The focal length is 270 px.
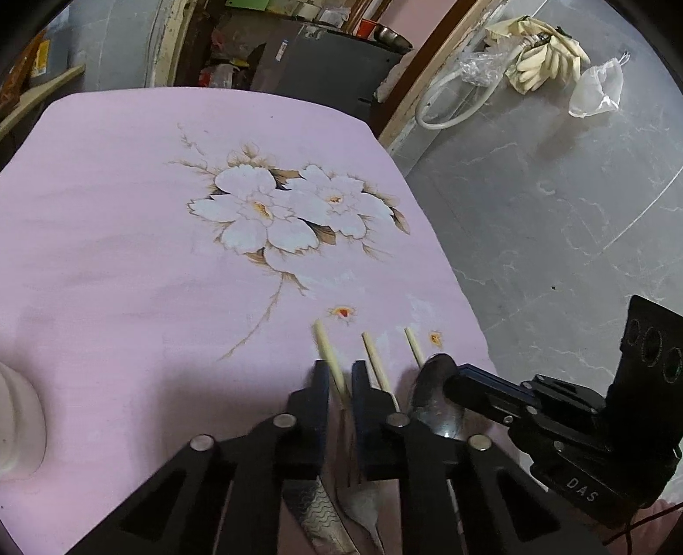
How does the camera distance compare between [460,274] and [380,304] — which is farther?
[460,274]

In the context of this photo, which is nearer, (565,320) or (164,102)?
(164,102)

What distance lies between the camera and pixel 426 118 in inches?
27.92

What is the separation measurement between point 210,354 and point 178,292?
0.039m

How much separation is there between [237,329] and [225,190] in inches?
4.38

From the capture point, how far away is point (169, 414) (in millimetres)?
88

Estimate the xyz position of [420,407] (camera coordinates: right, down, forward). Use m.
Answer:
(0.040, 0.064, 0.119)

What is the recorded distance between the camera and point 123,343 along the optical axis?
0.094 m

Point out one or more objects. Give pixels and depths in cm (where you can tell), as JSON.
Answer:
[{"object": "pale wooden chopstick", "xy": [330, 358]}, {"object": "pink flower-printed tablecloth", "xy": [125, 241], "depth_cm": 12.1}]

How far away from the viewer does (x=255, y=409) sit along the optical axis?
0.350 ft

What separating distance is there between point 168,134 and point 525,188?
0.704 metres

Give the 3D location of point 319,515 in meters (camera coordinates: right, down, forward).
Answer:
(-0.010, 0.108, 0.086)

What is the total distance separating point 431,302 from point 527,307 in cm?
50.3

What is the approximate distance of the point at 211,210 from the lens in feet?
0.533

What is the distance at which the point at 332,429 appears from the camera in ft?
0.378

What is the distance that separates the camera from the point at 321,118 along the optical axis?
0.310 metres

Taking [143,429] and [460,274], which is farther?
[460,274]

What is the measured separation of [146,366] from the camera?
0.309ft
